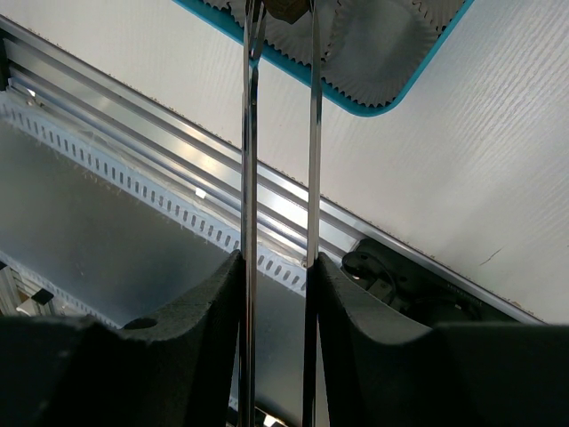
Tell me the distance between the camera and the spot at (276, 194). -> 32.8 centimeters.
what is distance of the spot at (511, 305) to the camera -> 29.8 centimeters.
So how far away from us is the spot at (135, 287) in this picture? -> 53.2 centimeters.
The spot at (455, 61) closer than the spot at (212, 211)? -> Yes.
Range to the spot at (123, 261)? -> 50.2 centimeters.
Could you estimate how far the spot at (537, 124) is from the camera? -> 21.7 centimeters.
